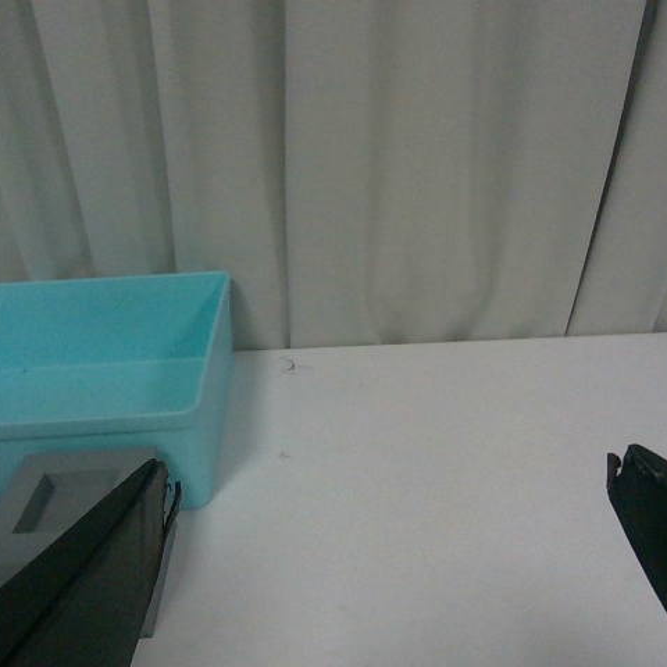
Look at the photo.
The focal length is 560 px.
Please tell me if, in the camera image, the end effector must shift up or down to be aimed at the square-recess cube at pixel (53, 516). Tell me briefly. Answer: Down, in the image.
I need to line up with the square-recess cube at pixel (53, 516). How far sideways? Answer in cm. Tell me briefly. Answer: Around 18.0 cm left.
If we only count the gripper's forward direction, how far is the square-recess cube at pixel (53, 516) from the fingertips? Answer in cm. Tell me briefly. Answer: About 16.8 cm.
